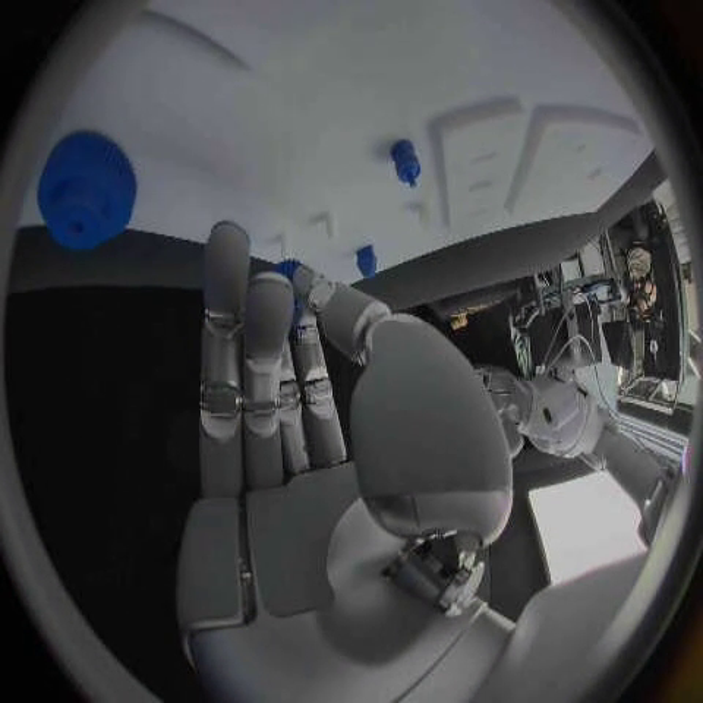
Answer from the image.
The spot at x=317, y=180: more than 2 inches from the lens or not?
Yes.

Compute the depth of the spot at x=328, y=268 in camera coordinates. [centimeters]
Its depth is about 22.4 centimeters.

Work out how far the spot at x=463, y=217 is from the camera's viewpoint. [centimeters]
14.5 centimeters or so.

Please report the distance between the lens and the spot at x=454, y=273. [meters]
I'd estimate 0.342 meters.

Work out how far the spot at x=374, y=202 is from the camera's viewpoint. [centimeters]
Roughly 12.8 centimeters.

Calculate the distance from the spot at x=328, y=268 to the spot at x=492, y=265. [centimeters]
33.2 centimeters

